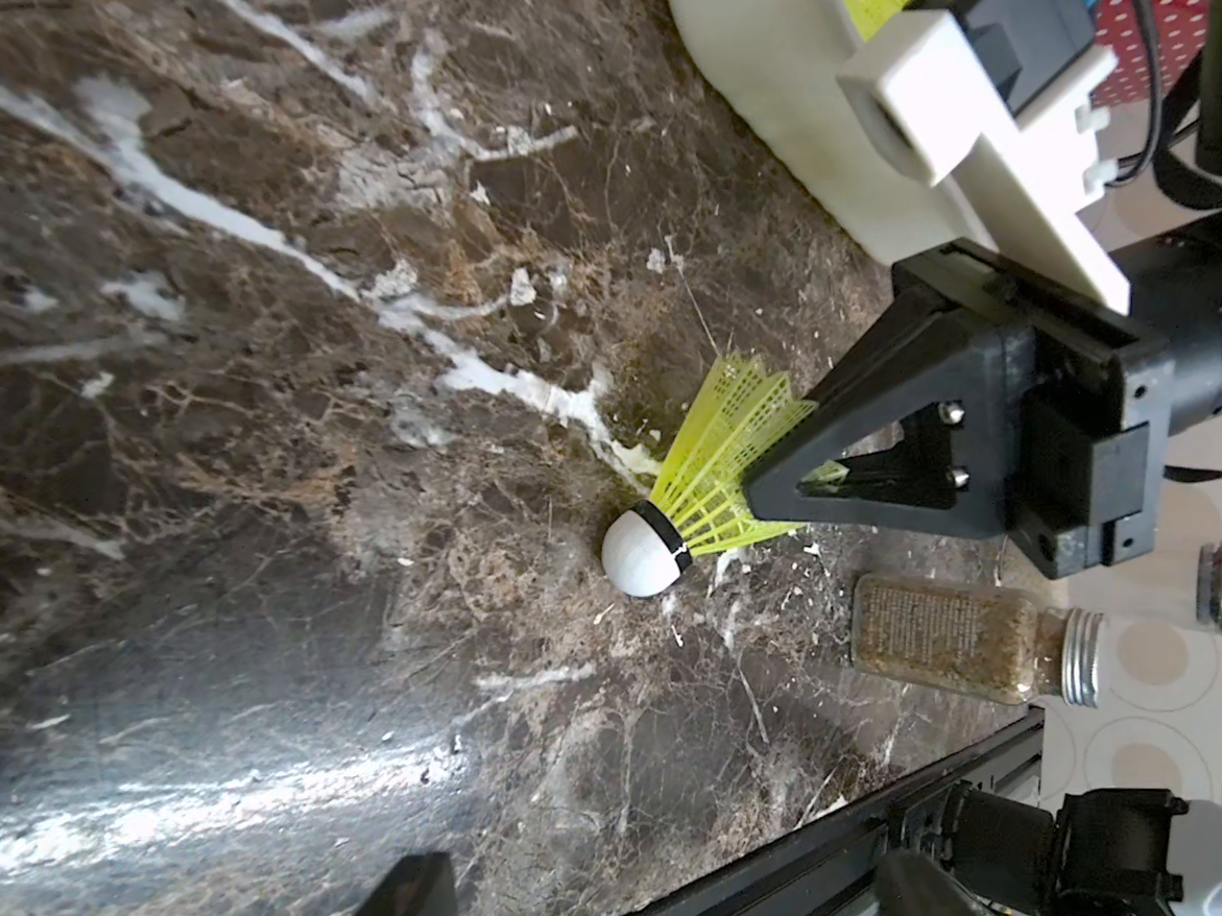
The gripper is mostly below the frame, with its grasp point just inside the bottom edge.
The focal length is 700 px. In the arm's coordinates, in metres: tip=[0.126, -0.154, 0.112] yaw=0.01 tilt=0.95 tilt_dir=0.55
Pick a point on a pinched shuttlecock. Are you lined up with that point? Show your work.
Pinched shuttlecock: at (695, 517)
Where the gripper would land if lowered straight down: (311, 707)
Error right in the picture ≈ 0.107 m
Error up in the picture ≈ 0.036 m
Picture right, in the arm's axes = (cos(yaw), sin(yaw)) = (cos(0.01), sin(0.01)) = (1.000, 0.010)
Picture up, in the arm's axes = (-sin(yaw), cos(yaw)) = (-0.010, 1.000)
Move = error right × picture right + error up × picture up = 0.107 × (1.000, 0.010) + 0.036 × (-0.010, 1.000) = (0.107, 0.037) m
Target = tip + move = (0.126, -0.154) + (0.107, 0.037) = (0.233, -0.117) m
Length of the move = √(0.107² + 0.037²) = 0.113 m
Lined up (within 0.02 m)? 0.113 ≥ 0.02, so no
